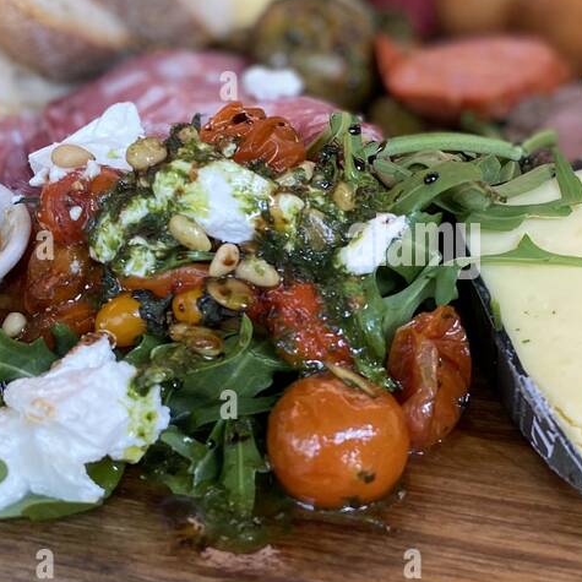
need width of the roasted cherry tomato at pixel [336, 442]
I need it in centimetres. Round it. That'd be about 2cm.
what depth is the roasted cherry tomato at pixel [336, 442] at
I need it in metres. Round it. The camera is 0.28m from the roasted cherry tomato at pixel [336, 442].
